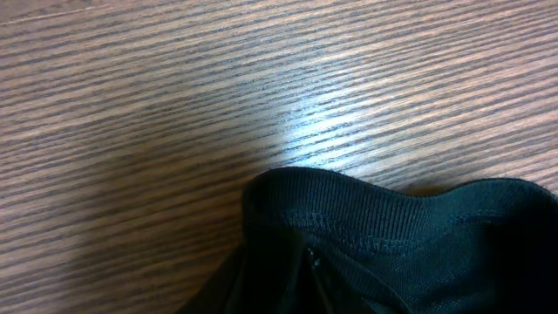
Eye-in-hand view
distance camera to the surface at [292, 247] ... 84 millimetres
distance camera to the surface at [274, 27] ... 101 millimetres
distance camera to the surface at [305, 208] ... 93 millimetres
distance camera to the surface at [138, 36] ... 96 millimetres
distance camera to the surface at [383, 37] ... 105 millimetres
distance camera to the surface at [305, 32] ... 102 millimetres
